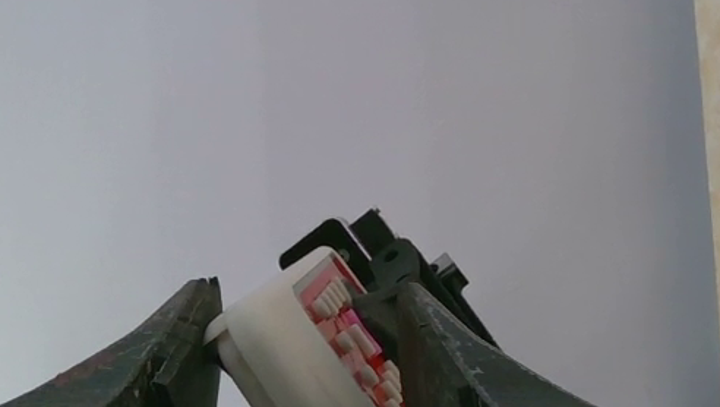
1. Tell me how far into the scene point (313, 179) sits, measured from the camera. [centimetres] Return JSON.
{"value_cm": 71.0}
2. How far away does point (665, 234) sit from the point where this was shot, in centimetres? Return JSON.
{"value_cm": 70.7}
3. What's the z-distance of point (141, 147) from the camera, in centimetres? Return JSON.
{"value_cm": 71.1}
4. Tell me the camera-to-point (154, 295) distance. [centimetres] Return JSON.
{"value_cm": 70.7}
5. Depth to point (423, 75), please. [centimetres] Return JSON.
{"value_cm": 71.2}
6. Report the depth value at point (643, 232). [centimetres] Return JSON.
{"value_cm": 70.7}
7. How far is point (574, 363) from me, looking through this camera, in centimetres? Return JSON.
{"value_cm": 70.5}
